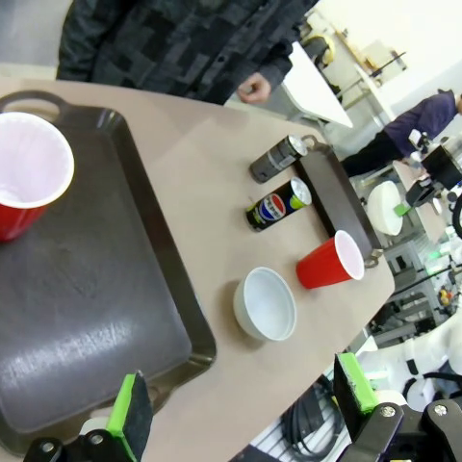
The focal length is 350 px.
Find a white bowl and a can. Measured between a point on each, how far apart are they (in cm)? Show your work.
White bowl: pixel (265, 305), depth ~ 59.5 cm
Can: pixel (290, 148), depth ~ 68.6 cm
Offset across the image ~ 30.6 cm
Depth offset = 68.6 - 59.5 = 9.1 cm
Total distance = sqrt(offset across the image**2 + depth offset**2) = sqrt(30.6**2 + 9.1**2) = 31.9 cm
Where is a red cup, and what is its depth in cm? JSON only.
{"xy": [337, 262], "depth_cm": 63.4}
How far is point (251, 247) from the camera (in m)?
0.677
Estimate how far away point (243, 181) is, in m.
0.737
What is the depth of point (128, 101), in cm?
54.7
